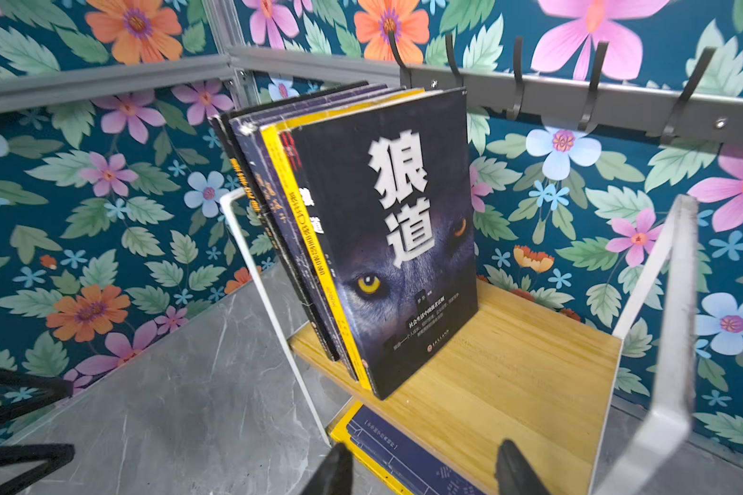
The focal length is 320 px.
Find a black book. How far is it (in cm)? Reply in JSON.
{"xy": [388, 256], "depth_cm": 24.9}
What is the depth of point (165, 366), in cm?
55.6
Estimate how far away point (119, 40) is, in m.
0.48
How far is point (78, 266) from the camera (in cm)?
52.4
